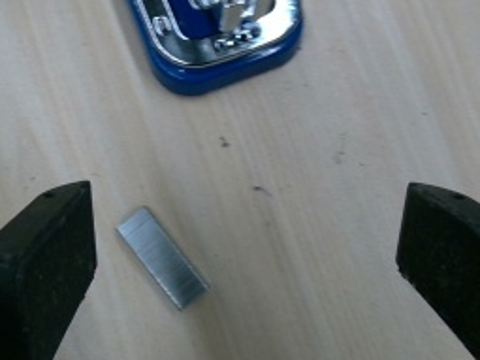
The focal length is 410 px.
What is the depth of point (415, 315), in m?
0.145
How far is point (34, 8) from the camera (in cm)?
15.2
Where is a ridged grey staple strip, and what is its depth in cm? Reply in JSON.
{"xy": [142, 232], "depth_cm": 13.8}
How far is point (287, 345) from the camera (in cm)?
14.3
